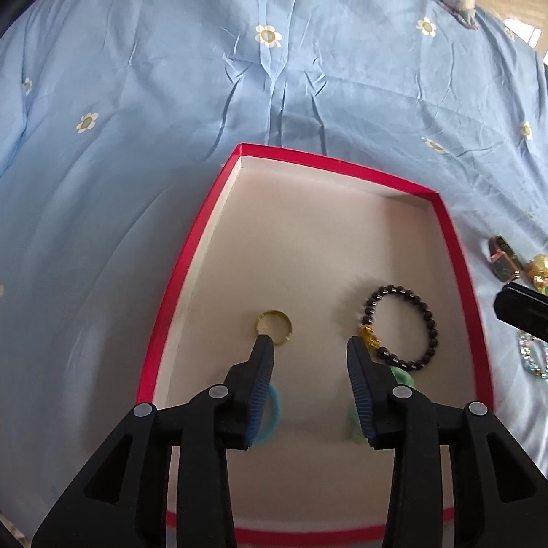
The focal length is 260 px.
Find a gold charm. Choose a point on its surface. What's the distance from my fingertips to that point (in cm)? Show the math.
Where the fingertips would meet: pixel (309, 345), depth ≈ 13.1 cm
Gold charm: pixel (367, 330), depth ≈ 16.8 cm
Ahead = object depth − fingertip depth = 16.8 − 13.1 = 3.7 cm
Right of the fingertips ≈ 3.9 cm
Down from the fingertips ≈ 0.0 cm
Total distance = √(ahead² + right² + down²) = √(3.7² + 3.9² + 0.0²) = 5.4 cm
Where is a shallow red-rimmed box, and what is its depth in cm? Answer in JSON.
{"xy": [296, 232], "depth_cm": 20.6}
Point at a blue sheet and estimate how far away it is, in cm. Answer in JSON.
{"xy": [119, 109], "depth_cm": 26.8}
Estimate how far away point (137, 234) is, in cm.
16.2
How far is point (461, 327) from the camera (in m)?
0.180
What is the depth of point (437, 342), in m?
0.174
